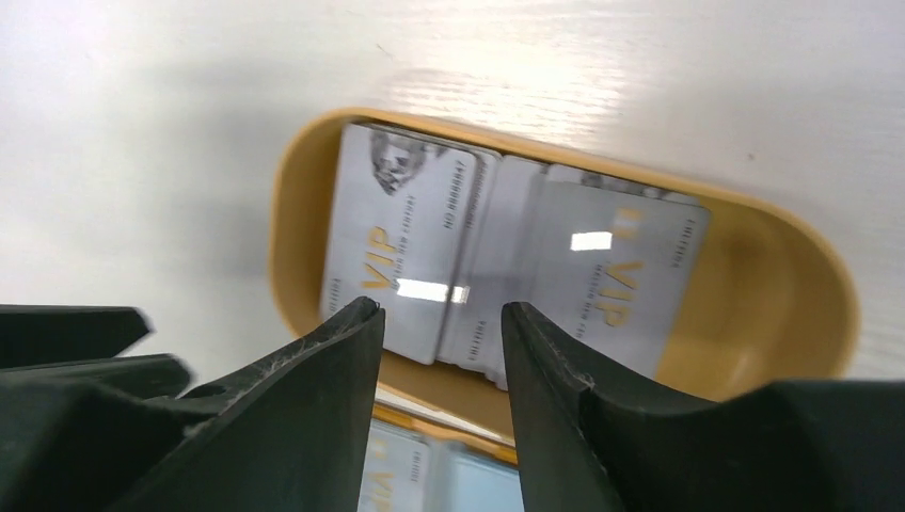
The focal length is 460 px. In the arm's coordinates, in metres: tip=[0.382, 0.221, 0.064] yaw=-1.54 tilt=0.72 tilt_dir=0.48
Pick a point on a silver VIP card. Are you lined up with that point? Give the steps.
Silver VIP card: at (403, 175)
Where the gripper would land if lowered vertically: (469, 285)
Gap right in the picture ≈ -0.026 m
Gap up in the picture ≈ 0.041 m
Picture right, in the arm's axes = (cos(yaw), sin(yaw)) = (cos(-1.54), sin(-1.54)) = (0.031, -1.000)
Picture up, in the arm's axes = (-sin(yaw), cos(yaw)) = (1.000, 0.031)
Move = gap right × picture right + gap up × picture up = -0.026 × (0.031, -1.000) + 0.041 × (1.000, 0.031) = (0.040, 0.027) m
New position = tip + move = (0.382, 0.221) + (0.040, 0.027) = (0.422, 0.248) m
Distance to move = √(0.040² + 0.027²) = 0.048 m
Lined up (within 0.02 m)? 0.048 ≥ 0.02, so no
